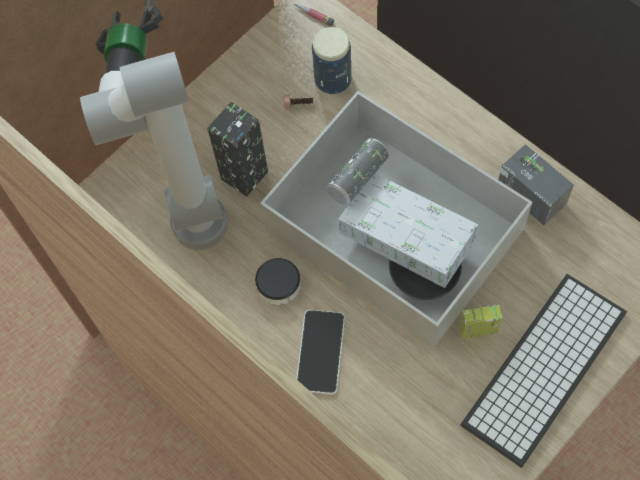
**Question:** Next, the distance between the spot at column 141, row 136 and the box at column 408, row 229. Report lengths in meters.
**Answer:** 0.60m

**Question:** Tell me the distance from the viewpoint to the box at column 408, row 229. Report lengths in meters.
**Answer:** 2.02m

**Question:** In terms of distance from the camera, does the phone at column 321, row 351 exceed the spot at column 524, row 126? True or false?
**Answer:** False

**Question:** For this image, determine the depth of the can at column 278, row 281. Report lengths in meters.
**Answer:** 2.06m

